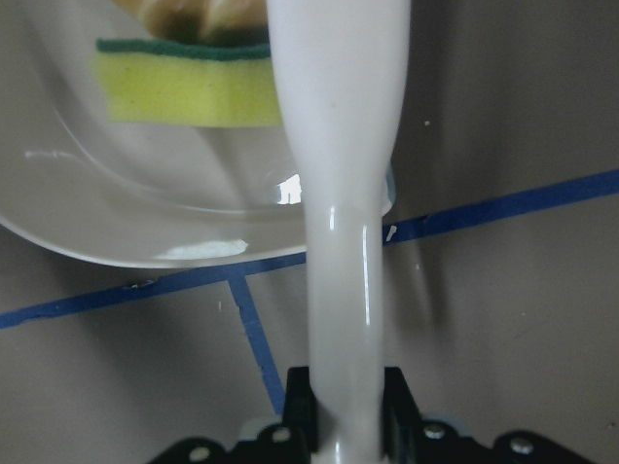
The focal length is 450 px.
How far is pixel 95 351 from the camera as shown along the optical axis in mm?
267

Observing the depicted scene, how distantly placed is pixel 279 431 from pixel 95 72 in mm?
183

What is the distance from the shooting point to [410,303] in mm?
218

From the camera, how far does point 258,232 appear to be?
200 mm

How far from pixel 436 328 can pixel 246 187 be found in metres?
0.11

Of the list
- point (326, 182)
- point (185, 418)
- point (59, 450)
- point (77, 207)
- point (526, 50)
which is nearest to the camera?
point (326, 182)

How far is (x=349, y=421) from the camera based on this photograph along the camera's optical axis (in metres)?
0.13

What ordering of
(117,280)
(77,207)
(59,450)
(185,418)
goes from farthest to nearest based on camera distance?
1. (59,450)
2. (185,418)
3. (117,280)
4. (77,207)

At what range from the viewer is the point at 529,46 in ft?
0.58

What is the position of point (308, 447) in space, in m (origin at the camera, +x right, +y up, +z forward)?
(0.000, -0.060, 0.125)

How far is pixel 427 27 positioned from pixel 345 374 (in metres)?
0.14

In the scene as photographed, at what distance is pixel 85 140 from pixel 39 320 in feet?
0.39

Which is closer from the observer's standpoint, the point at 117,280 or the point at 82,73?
the point at 82,73

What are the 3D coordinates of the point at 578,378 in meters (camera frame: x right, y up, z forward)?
(0.127, -0.070, 0.213)

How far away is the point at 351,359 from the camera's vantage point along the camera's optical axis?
0.13 metres

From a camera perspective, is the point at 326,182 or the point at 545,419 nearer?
the point at 326,182

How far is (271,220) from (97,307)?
0.406ft

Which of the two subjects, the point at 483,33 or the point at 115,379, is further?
the point at 115,379

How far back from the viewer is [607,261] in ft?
0.64

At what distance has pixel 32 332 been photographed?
27.2 cm

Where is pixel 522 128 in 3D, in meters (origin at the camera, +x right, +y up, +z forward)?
(0.087, 0.042, 0.185)

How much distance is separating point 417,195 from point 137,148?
134 millimetres

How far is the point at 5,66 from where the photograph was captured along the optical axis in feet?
0.69
